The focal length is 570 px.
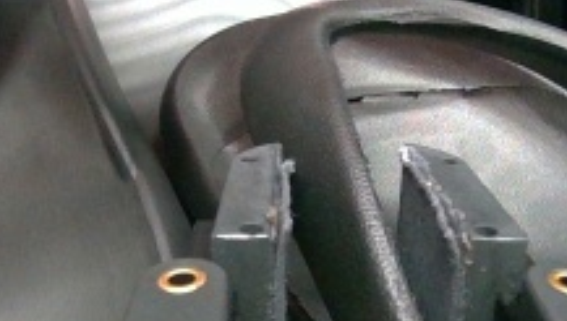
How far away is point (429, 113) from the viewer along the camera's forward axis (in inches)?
5.89

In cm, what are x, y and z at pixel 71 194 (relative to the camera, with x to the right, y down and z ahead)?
(-5.0, 0.8, 13.5)

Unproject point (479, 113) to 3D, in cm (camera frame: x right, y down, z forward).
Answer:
(5.0, -1.2, 14.5)

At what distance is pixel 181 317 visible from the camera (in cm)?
6.2

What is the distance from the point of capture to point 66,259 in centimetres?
11.6

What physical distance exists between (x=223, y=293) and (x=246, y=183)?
0.081 ft

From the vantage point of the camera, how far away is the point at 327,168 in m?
0.09

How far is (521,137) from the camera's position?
13.7 centimetres

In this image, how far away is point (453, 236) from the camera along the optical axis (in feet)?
0.25

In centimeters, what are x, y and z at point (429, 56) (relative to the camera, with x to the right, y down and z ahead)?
(3.9, -2.8, 15.2)

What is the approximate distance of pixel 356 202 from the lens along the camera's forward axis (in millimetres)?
88

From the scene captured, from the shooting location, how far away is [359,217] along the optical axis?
87mm

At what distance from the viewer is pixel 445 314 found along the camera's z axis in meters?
0.08
